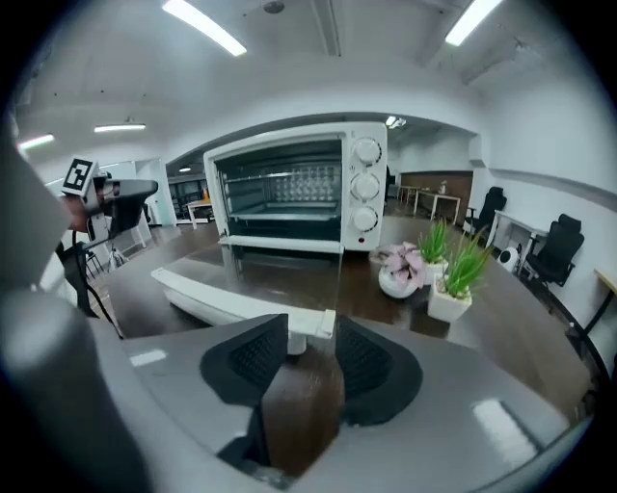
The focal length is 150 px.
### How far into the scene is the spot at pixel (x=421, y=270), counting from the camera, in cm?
15.6 cm.

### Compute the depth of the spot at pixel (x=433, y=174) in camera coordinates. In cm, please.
313.6 cm.

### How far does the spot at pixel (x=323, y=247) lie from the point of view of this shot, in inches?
11.8 in.

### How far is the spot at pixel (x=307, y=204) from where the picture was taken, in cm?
50.7 cm.

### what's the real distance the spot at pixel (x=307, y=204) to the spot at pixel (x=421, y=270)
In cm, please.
42.1 cm.

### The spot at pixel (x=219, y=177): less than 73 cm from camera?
Yes.

